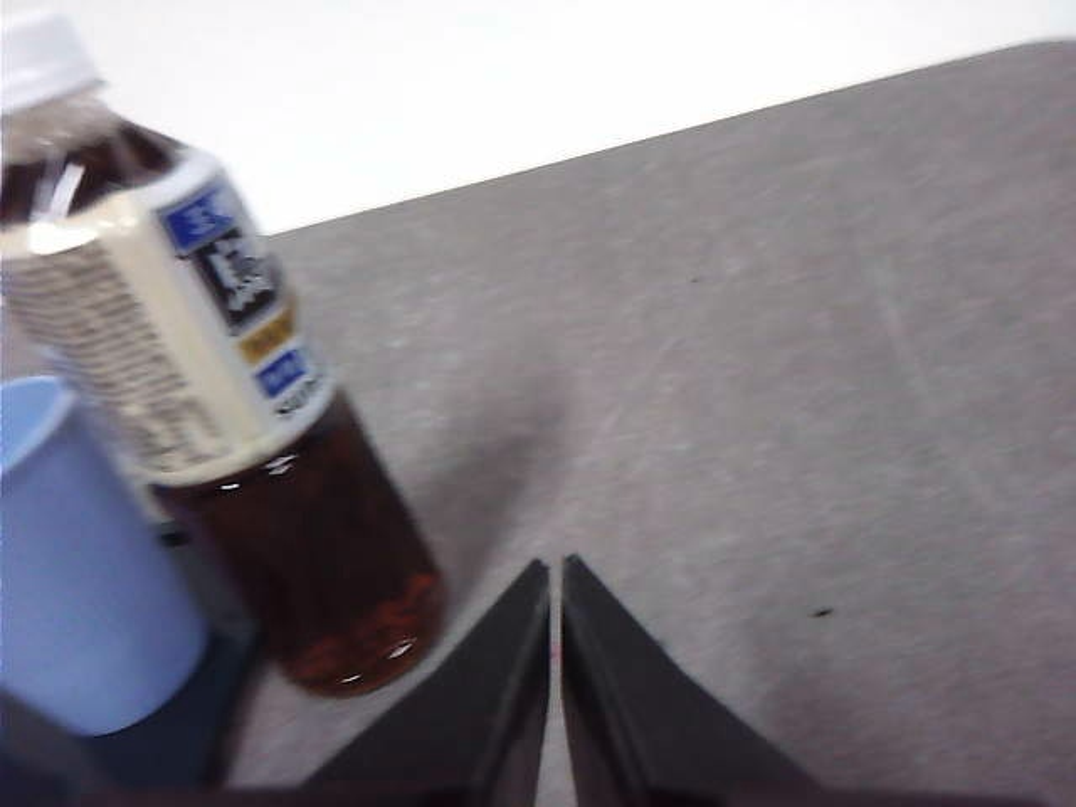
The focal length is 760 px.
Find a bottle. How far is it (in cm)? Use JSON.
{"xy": [143, 278], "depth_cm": 17.3}
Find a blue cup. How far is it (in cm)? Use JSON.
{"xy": [106, 634], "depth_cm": 24.9}
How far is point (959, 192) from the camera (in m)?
0.44
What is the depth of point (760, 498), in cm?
28.5
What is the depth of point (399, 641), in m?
0.25
